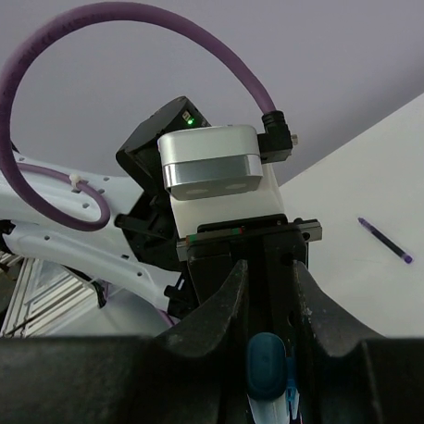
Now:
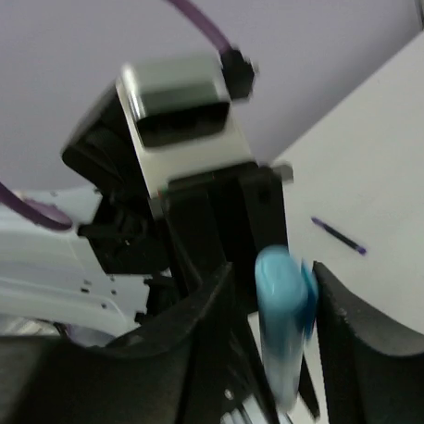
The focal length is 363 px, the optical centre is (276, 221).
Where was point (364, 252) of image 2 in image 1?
[410, 261]
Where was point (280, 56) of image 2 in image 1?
[349, 51]
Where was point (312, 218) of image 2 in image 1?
[359, 218]
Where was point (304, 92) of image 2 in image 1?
[367, 90]
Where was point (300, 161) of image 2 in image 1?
[352, 161]
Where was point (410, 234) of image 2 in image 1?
out of view
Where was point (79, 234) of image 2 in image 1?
moved
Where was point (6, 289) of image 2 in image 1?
[61, 240]
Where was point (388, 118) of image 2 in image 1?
out of view
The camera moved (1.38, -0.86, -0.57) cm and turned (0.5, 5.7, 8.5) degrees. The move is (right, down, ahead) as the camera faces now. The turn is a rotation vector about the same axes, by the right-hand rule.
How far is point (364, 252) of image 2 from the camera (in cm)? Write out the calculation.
Match in image 1: (410, 261)
Lens distortion: small
With the camera's turn undone = (410, 261) rotated by (-0.5, -5.7, -8.5) degrees = (375, 246)
Disparity in x = 375 - 364 = 11 px
Pixels from centre = 375 - 276 = 99 px
Depth = (focal length * move right - pixels from centre * move ahead) / disparity = (363 * 1.38 - 99 * (-0.57)) / 11 = (500.94 - (-56.43)) / 11 = 557.37 / 11 = 50.7 cm
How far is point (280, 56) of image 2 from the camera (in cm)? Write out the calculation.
Match in image 1: (349, 51)
Lens distortion: small
With the camera's turn undone = (349, 51) rotated by (-0.5, -5.7, -8.5) degrees = (287, 51)
Disparity in x = 287 - 280 = 7 px, too small to triangulate
Depth: about 69.9 cm
